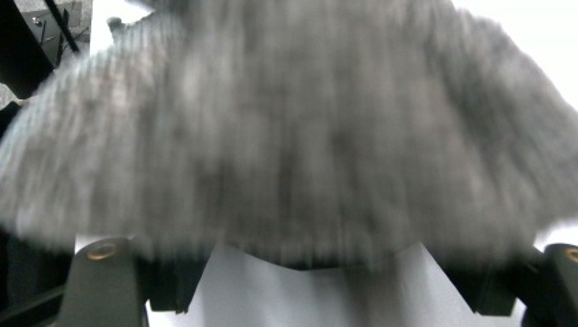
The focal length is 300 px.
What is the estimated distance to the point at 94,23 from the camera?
0.15 m

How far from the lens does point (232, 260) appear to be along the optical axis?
102 mm

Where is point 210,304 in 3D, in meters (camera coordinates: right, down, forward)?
(-0.026, 0.046, 0.097)

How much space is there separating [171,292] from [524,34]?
199mm

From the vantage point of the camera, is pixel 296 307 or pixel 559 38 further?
pixel 559 38

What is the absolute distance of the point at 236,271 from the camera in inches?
3.99

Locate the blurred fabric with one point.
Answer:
[286, 136]

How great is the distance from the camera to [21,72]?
360mm

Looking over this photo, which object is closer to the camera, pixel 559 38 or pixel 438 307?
pixel 438 307

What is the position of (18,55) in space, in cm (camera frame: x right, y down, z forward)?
(-31.9, -12.8, 34.8)

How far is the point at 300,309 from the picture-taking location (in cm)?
9.6

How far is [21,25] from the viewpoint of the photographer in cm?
33.9

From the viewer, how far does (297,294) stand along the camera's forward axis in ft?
0.32

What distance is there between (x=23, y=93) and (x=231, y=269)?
43.7cm

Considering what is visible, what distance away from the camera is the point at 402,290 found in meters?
0.09

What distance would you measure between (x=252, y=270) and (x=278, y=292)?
11 mm

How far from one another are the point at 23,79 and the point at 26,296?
0.32 metres
